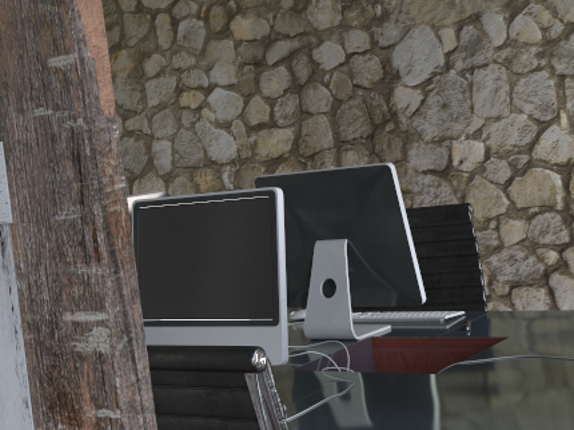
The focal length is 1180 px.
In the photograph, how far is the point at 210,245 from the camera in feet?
9.77

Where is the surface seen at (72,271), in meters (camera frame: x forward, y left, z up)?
(1.65, 0.30, -0.08)

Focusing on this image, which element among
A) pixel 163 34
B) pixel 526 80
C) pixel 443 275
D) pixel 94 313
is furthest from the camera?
pixel 163 34

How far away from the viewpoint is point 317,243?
3.52 m

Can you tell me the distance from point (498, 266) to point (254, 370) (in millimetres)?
2704

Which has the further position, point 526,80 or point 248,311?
point 526,80

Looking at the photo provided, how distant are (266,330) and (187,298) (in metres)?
0.26

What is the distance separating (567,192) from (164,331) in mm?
1829

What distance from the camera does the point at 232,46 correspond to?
16.5ft

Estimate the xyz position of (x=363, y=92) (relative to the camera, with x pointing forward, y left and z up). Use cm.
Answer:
(470, -30, 49)

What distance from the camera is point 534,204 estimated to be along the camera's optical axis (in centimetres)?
436

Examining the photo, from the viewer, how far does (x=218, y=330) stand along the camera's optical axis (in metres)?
2.95

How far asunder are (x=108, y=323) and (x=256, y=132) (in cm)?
345

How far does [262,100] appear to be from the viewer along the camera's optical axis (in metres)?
4.99

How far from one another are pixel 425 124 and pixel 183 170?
4.08 ft

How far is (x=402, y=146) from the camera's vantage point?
15.2 feet

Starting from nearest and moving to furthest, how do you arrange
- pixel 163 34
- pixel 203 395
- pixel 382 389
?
pixel 203 395, pixel 382 389, pixel 163 34

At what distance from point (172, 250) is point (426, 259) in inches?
49.7

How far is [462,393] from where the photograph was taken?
8.76 feet

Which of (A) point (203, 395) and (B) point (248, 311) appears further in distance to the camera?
(B) point (248, 311)

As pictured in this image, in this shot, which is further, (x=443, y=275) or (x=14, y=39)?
(x=443, y=275)

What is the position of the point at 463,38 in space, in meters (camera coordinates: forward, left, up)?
(4.41, -0.66, 0.66)

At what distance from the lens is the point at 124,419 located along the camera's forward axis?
163 centimetres
